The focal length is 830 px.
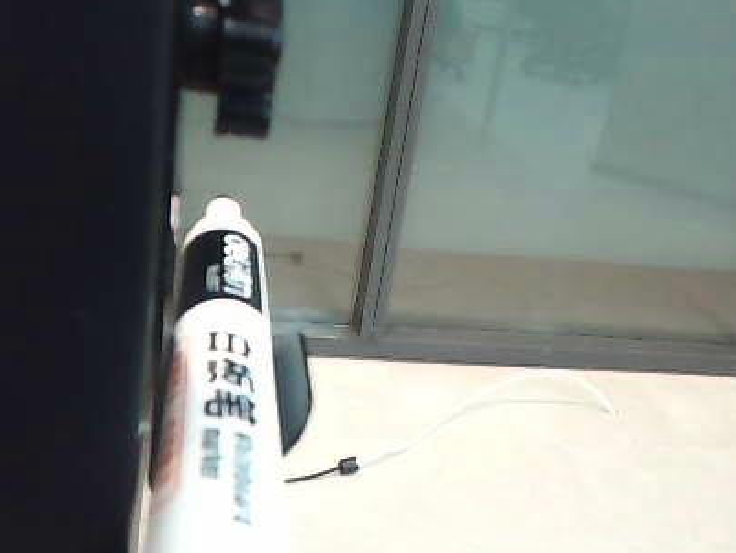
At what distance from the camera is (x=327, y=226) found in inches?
73.42

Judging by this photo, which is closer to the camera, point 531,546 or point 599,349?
point 531,546

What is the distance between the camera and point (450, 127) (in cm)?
179.1

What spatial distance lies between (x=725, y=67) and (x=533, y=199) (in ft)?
1.67

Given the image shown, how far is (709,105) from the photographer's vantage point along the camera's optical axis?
1.85 meters

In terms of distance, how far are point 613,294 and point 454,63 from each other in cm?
71.2

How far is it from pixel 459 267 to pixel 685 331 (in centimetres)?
63.6

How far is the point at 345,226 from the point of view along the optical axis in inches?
73.58

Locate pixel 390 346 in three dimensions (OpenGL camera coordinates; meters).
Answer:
(0.051, -0.162, -1.945)

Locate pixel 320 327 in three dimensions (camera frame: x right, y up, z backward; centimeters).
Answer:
(-11.0, -11.9, -193.6)

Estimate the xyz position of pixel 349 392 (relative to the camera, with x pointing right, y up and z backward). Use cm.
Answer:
(-3.9, -24.8, -179.9)

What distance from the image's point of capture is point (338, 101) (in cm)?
174.9

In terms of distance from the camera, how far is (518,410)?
183.9 centimetres

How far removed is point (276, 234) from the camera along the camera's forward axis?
6.096ft

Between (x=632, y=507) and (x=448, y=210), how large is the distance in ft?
2.38

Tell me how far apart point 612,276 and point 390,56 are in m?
0.77

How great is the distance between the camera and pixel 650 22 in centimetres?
175.2

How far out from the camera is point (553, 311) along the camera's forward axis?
202.6 centimetres

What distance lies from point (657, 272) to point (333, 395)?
857 millimetres

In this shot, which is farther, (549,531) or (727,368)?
(727,368)
